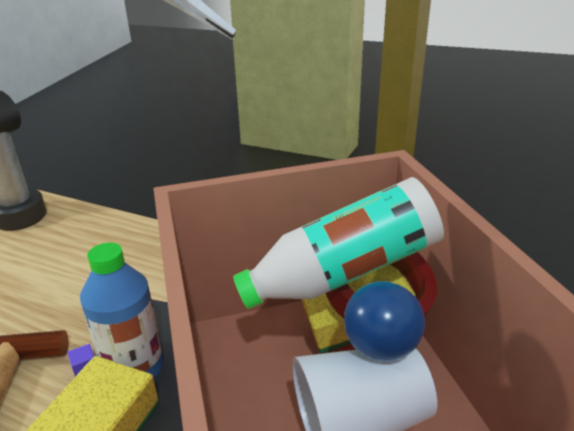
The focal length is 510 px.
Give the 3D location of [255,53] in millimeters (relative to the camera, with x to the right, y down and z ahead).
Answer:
(-157, -797, 2528)

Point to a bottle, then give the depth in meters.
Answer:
(345, 245), 0.396 meters

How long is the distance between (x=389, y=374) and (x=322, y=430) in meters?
0.063

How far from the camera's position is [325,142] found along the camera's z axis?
8.562 ft

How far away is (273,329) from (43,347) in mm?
238

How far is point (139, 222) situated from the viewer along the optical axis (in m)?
0.757

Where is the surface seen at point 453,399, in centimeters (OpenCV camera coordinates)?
(15.2, 16.8, 47.7)

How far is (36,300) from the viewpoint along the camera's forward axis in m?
0.612

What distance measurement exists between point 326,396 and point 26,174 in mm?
2639

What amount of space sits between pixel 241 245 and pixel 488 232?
24.1 cm

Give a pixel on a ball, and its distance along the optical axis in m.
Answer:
(384, 321), 0.345 m

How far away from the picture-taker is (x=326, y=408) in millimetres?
346

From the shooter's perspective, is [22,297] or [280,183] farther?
[22,297]

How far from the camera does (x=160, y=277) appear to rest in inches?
25.33

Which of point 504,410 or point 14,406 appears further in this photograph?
point 14,406

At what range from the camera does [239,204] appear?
1.666ft

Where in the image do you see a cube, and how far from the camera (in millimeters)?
[80, 357], 502 millimeters

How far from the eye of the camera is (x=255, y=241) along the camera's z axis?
536 millimetres

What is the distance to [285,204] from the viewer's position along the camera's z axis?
523mm

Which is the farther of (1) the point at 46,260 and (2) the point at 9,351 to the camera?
(1) the point at 46,260
